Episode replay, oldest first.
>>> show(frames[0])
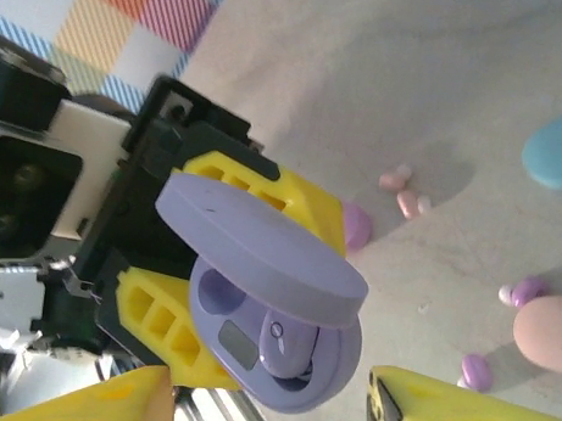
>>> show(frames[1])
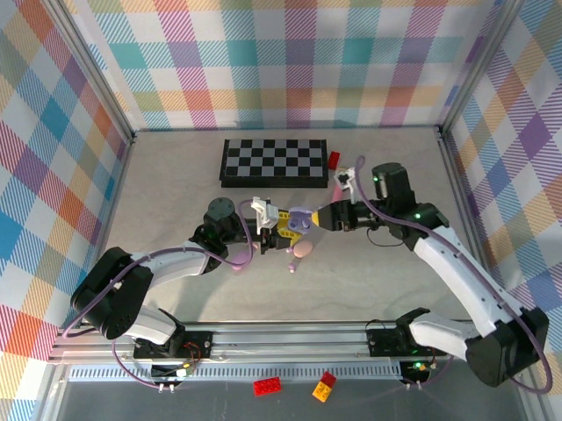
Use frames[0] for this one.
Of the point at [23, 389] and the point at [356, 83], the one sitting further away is the point at [23, 389].
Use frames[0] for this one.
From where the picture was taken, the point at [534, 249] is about 309mm away.
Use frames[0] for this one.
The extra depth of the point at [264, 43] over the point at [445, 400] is 510mm.
